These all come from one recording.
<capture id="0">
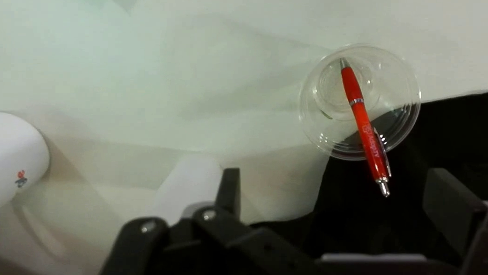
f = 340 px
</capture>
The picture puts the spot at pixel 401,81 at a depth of 324 mm.
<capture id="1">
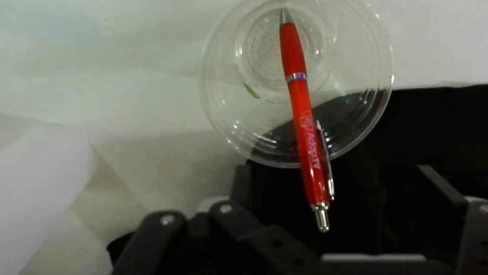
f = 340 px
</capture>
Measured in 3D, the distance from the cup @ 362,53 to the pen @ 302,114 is 74 mm.
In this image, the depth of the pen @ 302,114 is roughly 196 mm.
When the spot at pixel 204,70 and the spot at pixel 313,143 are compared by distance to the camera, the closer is the spot at pixel 313,143.
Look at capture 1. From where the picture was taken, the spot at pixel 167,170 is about 278 mm away.
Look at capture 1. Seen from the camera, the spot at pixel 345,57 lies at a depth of 233 mm.
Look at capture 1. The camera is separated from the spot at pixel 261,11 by 224 mm.
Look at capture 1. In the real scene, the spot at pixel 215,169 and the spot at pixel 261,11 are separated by 125 mm, point to point.
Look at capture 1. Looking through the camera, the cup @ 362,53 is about 232 mm away.
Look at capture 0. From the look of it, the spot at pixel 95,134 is 387 mm from the camera.
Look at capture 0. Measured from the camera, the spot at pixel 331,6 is 309 mm away.
